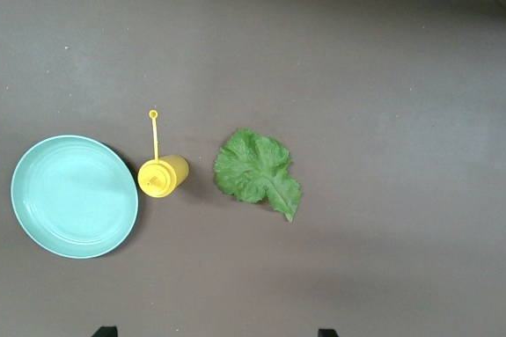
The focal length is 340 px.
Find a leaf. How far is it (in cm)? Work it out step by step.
Pixel: (252, 163)
Edge pixels: (219, 154), (299, 187)
Apparent size = √((299 - 219)² + (187 - 154)²) = 87 px
True size ≈ 14.0 cm
Distance from the camera = focal length × true size / apparent size = 340 × 14.0 / 87 = 54.7 cm
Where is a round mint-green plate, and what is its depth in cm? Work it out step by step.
Pixel: (74, 191)
Edge pixels: (11, 197), (137, 197)
Apparent size = 137 - 11 = 126 px
True size ≈ 19.9 cm
Distance from the camera = focal length × true size / apparent size = 340 × 19.9 / 126 = 53.7 cm
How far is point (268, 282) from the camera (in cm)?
59.6
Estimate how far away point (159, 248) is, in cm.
58.2
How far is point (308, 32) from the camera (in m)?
0.52
